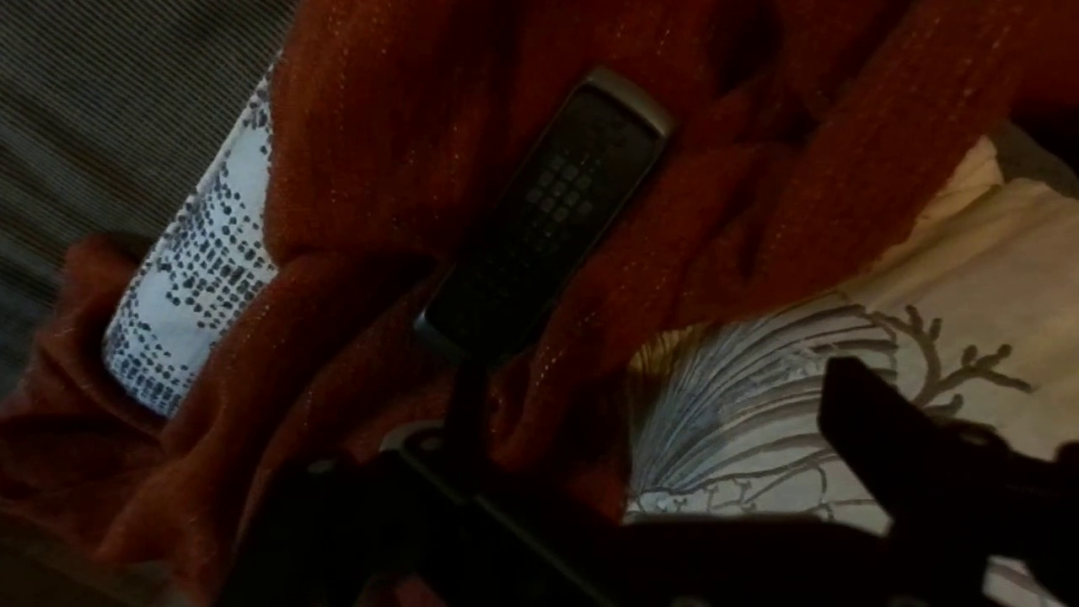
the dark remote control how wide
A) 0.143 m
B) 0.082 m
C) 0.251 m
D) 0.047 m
D
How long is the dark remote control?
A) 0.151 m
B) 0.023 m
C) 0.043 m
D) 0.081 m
A
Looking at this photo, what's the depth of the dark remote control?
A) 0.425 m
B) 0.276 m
B
